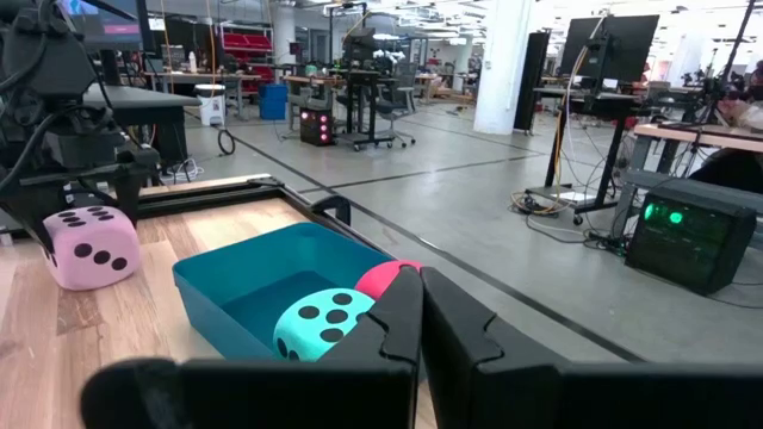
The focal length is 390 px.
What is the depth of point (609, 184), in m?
3.28
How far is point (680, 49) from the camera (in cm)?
424.1
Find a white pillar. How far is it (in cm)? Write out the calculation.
Pixel: (502, 61)
Endpoints: (483, 62), (522, 68)
Apparent size = √((522 − 483)² + (68 − 62)²) = 39 px
Real size ≈ 55.1 cm
Depth = focal length × real size ÷ apparent size = 390 × 55.1 ÷ 39 = 551.0 cm
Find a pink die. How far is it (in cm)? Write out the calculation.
Pixel: (97, 257)
Endpoints: (85, 207), (98, 286)
Apparent size = √((98 − 85)² + (286 − 207)²) = 80 px
Real size ≈ 9.8 cm
Depth = focal length × real size ÷ apparent size = 390 × 9.8 ÷ 80 = 47.8 cm
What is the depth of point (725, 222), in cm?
205.0
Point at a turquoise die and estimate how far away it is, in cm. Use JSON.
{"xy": [318, 319], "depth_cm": 30.2}
